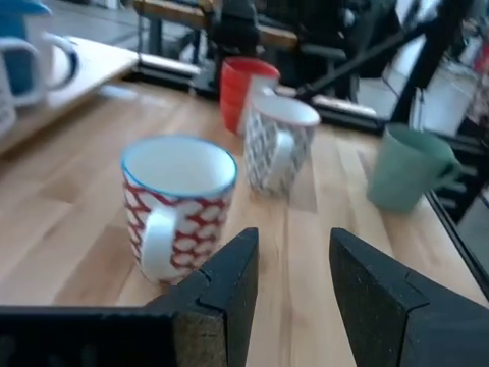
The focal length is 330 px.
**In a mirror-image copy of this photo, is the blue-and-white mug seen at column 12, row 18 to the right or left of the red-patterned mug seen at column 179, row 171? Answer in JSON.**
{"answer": "right"}

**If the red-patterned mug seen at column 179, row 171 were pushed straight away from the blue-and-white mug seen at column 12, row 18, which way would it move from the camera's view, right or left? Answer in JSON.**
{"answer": "right"}

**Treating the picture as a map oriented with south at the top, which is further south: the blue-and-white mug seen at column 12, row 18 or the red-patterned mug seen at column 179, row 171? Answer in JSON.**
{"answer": "the blue-and-white mug"}

